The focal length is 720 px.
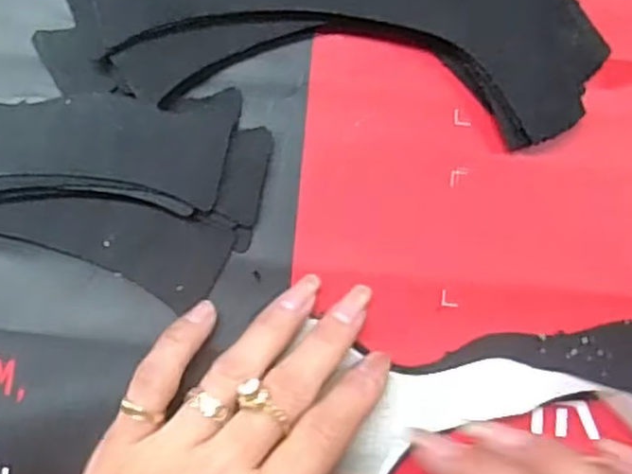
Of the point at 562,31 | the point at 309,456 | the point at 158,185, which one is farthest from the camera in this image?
the point at 562,31

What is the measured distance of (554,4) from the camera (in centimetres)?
28.0

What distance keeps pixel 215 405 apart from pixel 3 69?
0.15 m

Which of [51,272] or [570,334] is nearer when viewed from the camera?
[51,272]

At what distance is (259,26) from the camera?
0.27m

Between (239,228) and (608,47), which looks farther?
(608,47)

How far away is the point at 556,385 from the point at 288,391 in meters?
0.10

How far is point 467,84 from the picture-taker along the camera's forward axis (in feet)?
0.94

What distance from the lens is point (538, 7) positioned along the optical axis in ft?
0.91

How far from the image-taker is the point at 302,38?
0.28 meters

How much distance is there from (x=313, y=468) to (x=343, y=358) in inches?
1.85

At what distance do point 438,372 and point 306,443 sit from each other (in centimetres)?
6.8

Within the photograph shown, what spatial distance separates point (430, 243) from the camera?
0.932ft

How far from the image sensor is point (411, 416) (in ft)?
0.89

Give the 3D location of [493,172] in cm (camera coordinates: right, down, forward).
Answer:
(6.9, -2.6, 28.7)

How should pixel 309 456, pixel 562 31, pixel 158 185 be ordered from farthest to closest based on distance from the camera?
pixel 562 31, pixel 158 185, pixel 309 456

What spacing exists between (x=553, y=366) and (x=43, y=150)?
206 millimetres

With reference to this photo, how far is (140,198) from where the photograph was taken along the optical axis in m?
0.26

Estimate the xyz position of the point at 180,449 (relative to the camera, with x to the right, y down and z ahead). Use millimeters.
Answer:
(-44, 68, 232)

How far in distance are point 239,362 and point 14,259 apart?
0.09 meters

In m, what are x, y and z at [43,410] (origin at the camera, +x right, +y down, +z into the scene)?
(-0.099, 0.062, 0.258)

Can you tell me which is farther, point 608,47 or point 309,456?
point 608,47

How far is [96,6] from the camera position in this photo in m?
0.26
